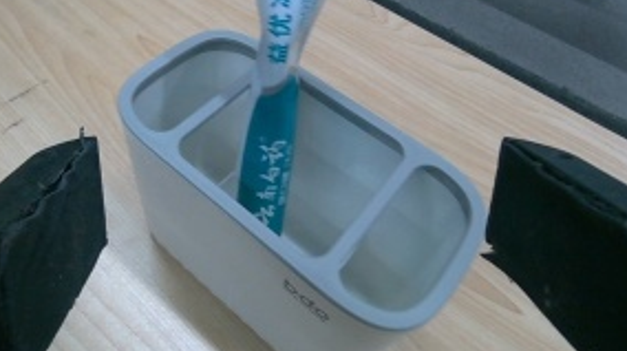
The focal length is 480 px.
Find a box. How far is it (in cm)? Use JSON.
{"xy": [332, 285], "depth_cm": 16.0}
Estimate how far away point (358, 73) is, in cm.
38.4
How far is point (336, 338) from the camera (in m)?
0.18
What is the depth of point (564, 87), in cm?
127.0
